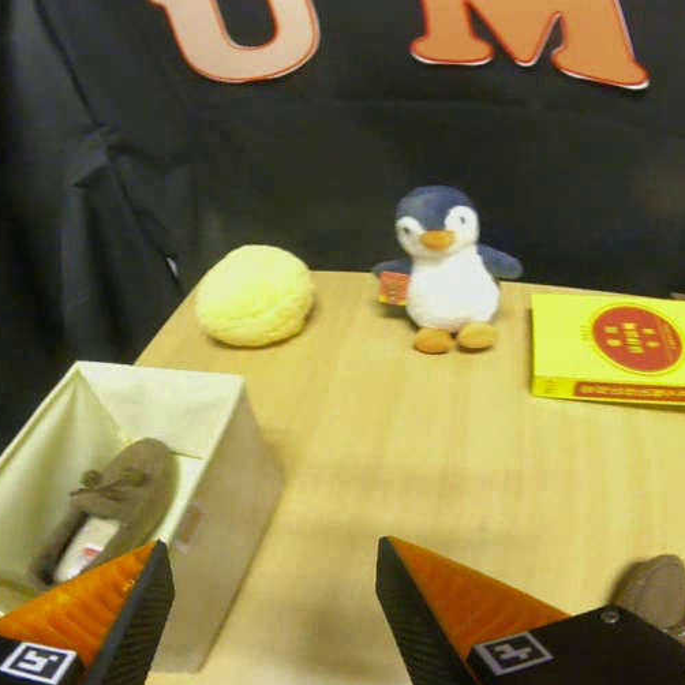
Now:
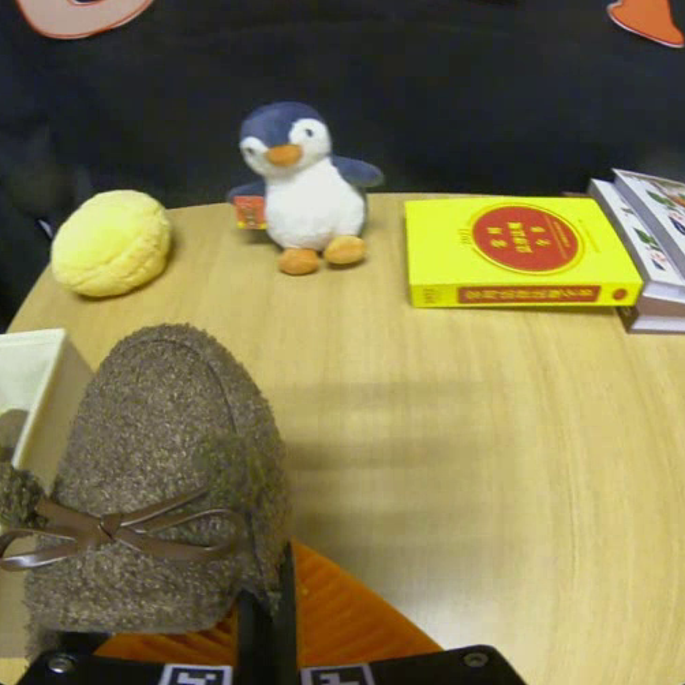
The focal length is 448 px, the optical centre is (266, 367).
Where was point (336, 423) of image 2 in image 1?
[454, 497]
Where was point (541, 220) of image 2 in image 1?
[652, 322]
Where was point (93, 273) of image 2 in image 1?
[238, 323]
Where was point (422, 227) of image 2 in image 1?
[547, 320]
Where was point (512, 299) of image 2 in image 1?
[620, 395]
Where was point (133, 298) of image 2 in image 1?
[268, 352]
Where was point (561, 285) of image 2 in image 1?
[664, 386]
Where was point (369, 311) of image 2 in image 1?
[492, 396]
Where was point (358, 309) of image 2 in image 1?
[482, 392]
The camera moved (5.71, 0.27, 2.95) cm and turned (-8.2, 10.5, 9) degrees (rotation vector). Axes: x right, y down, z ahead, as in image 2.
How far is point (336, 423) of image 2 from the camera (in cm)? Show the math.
Same point in image 1: (454, 497)
Lens distortion: too large to triangulate
Estimated depth: about 41.0 cm
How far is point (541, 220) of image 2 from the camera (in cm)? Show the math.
Same point in image 1: (652, 322)
Lens distortion: too large to triangulate
Estimated depth: about 44.4 cm
